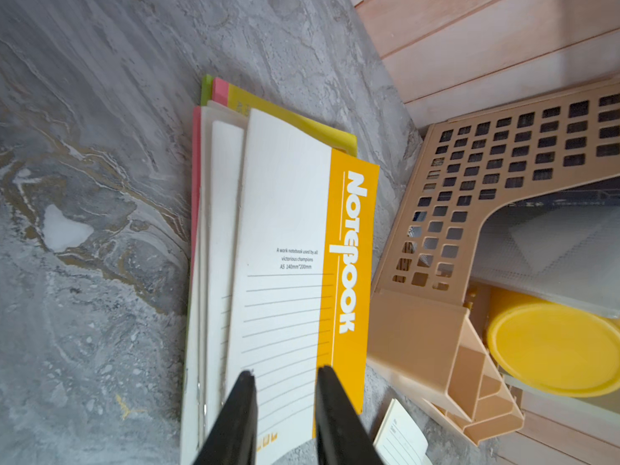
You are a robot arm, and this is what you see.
Operator: Distance of the yellow cover seen at column 348, row 266 from the lens? Give it in mm.
Robot: 218
Operator: Relative to my fingertips, how far to the side is the yellow cover seen at column 348, row 266? Give it in mm. Count right as positive.
Robot: 48
